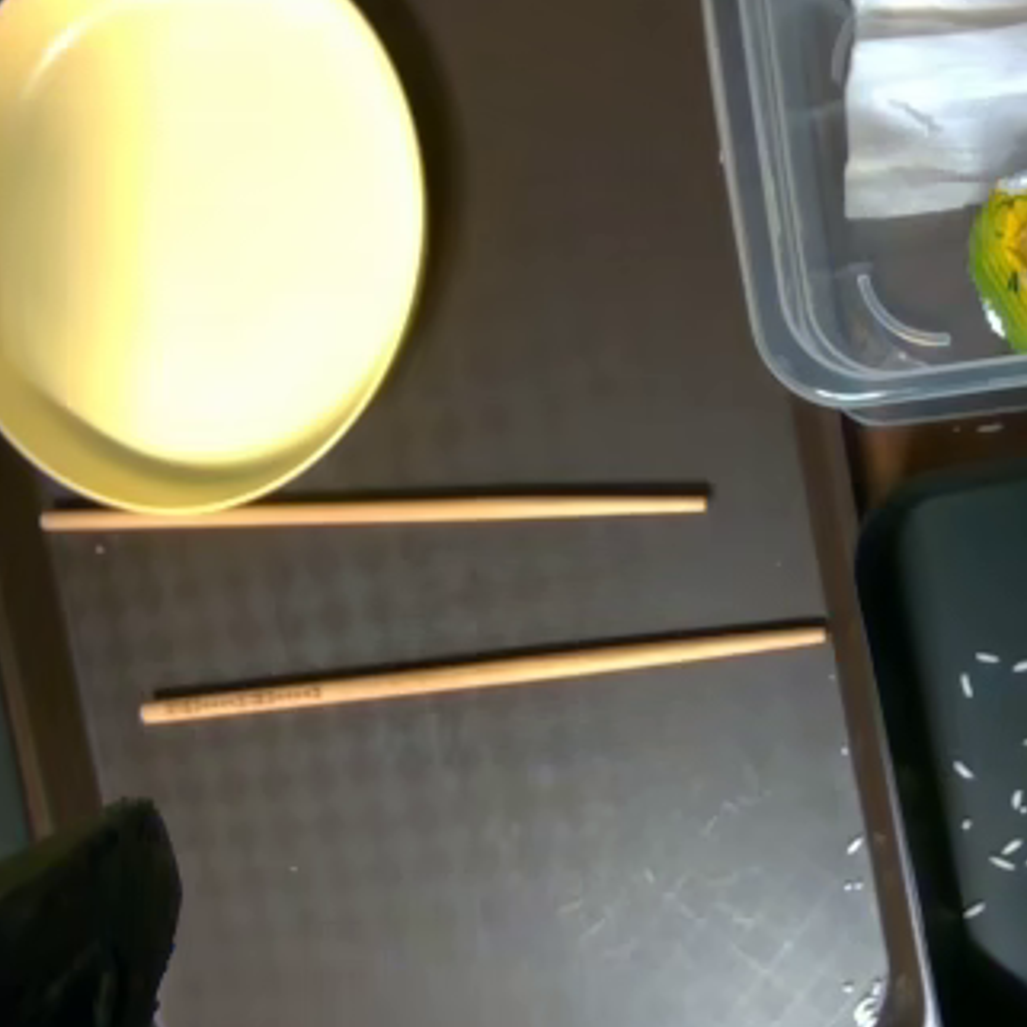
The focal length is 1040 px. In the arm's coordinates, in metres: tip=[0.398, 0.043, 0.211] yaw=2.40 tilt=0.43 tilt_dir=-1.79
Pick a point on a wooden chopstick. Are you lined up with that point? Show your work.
Wooden chopstick: at (542, 667)
Going straight down, the gripper lands at: (841, 598)
Gap right in the image ≈ -0.092 m
Gap up in the image ≈ -0.025 m
Image right, in the arm's axes = (cos(yaw), sin(yaw)) = (cos(2.40), sin(2.40)) = (-0.737, 0.675)
Image up, in the arm's axes = (-sin(yaw), cos(yaw)) = (-0.675, -0.737)
Move = gap right * image right + gap up * image up = -0.092 * (-0.737, 0.675) + (-0.025) * (-0.675, -0.737) = (0.085, -0.044) m
New position = tip + move = (0.398, 0.043) + (0.085, -0.044) = (0.483, -0.001) m
Distance to move = sqrt(0.085^2 + (-0.044)^2) = 0.096 m
Lined up (within 0.02 m)? 0.096 >= 0.02, so no
